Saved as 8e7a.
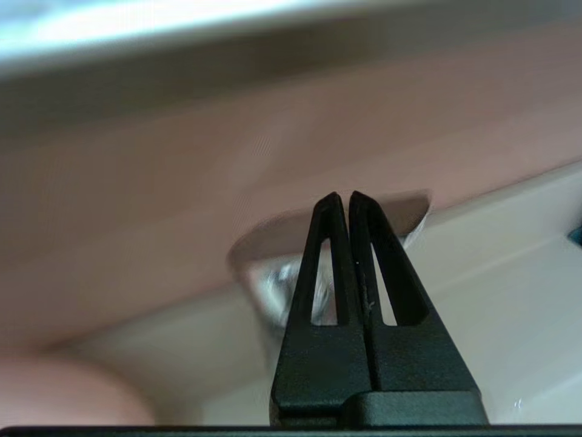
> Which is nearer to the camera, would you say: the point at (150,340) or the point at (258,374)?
point at (150,340)
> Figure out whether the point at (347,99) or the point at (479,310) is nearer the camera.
point at (347,99)
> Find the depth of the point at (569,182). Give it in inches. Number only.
13.6
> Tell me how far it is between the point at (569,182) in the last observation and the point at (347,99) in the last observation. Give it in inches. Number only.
9.7
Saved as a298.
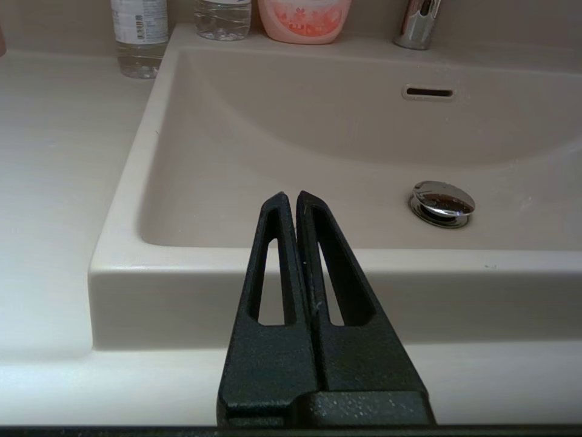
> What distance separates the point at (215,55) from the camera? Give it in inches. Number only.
16.5
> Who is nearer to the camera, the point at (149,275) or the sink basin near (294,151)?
point at (149,275)
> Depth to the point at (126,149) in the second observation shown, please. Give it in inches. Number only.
13.2
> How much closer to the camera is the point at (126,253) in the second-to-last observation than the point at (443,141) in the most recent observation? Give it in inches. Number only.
10.6
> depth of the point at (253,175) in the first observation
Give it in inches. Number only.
9.3
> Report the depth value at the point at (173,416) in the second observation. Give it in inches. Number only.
6.7
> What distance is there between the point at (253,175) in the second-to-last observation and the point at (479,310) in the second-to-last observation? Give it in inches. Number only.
9.0
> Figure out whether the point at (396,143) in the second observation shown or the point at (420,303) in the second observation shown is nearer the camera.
point at (420,303) in the second observation shown
